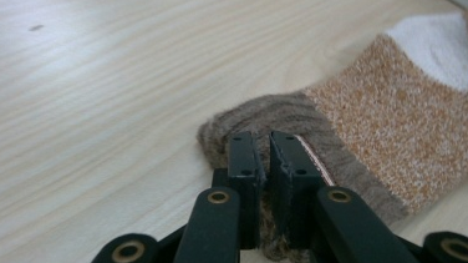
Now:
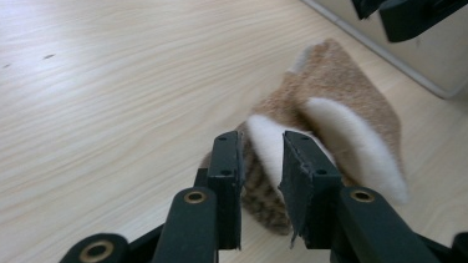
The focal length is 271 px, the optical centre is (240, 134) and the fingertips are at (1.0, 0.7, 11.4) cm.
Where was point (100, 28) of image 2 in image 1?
out of view
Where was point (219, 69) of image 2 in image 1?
[255, 33]
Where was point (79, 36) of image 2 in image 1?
out of view
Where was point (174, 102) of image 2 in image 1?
[202, 81]
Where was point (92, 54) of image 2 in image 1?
[92, 21]
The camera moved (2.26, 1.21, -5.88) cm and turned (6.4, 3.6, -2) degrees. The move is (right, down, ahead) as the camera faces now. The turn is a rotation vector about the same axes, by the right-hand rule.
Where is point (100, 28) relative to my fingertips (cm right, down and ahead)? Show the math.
In image 1: out of view, so can't triangulate
Estimated depth ≈ 28.6 cm
Right of the camera ≈ -14.9 cm
Down from the camera ≈ -11.4 cm
Offset = (right, down, depth) - fingertips = (-14.9, -11.4, 28.6) - (1.0, 0.7, 11.4) = (-15.9, -12.1, 17.2) cm
Between the fingers? no
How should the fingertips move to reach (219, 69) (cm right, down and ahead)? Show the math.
In image 1: (255, 33)
Lens distortion: small
With the camera's turn undone = (255, 33) rotated by (-6.4, -3.6, 2) degrees = (241, 67)
Disparity in x = 241 - 219 = 22 px
Pixels from centre = 241 - 240 = 1 px
Depth = (focal length · move right - pixels from centre · move ahead) / disparity = (271 · 2.26 - 1 · (-5.88)) / 22 = (612.46 - (-5.88)) / 22 = 618.34 / 22 = 28.1 cm
Right of the camera = (x - centre x) · depth / focal length = (219 - 240) · 28.1 / 271 = -2.2 cm
Down from the camera = (y - centre y) · depth / focal length = (69 - 134) · 28.1 / 271 = -6.7 cm
Offset = (right, down, depth) - fingertips = (-2.2, -6.7, 28.1) - (1.0, 0.7, 11.4) = (-3.2, -7.4, 16.7) cm
Between the fingers? no
